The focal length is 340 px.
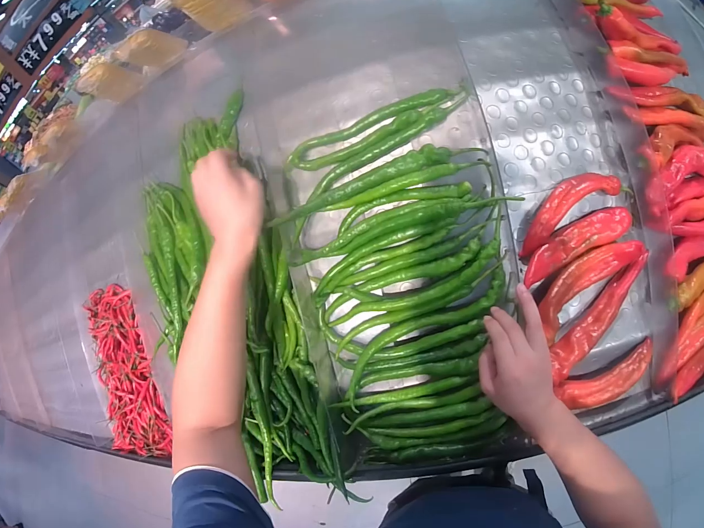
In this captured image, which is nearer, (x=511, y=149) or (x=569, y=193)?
(x=569, y=193)

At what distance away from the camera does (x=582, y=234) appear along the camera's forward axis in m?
0.403

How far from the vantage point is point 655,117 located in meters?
0.329

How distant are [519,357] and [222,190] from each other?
37.8cm

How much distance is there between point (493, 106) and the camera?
435 millimetres

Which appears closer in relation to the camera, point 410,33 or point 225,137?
point 410,33

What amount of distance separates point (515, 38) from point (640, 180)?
29.2cm

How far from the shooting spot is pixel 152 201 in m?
0.564

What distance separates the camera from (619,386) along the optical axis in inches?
14.77

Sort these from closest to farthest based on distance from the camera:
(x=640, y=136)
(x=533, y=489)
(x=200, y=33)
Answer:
(x=640, y=136)
(x=533, y=489)
(x=200, y=33)

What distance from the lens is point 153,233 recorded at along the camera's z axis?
57.6 cm

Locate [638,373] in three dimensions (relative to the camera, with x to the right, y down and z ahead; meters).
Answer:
(0.442, 0.157, 0.364)

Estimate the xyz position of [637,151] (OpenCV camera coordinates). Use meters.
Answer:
(0.410, -0.175, 0.343)

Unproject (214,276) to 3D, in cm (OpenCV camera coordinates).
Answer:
(-15.2, 1.2, 35.4)

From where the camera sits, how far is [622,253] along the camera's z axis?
37.1 centimetres

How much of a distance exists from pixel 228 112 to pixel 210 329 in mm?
379

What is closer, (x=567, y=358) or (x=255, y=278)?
(x=567, y=358)

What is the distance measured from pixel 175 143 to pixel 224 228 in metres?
0.352

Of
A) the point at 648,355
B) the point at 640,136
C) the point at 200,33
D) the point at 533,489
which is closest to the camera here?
the point at 640,136

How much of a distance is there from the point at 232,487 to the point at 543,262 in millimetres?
456

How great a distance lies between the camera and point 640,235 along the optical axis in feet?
1.305

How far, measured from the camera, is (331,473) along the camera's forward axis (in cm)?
42.8

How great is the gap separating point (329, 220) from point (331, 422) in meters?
0.301
